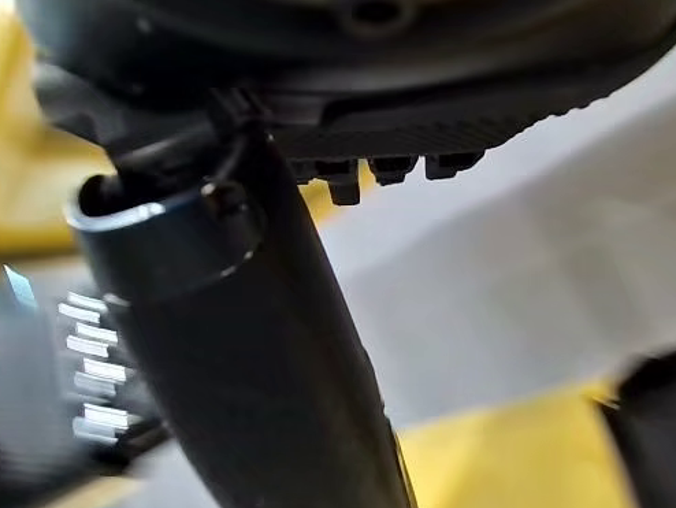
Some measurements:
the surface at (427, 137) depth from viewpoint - 0.068 metres.
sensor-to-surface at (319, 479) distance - 0.074 metres.
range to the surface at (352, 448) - 0.074 metres.
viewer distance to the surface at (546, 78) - 0.057 metres.
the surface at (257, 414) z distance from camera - 0.066 metres.
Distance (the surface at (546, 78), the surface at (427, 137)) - 0.019 metres.
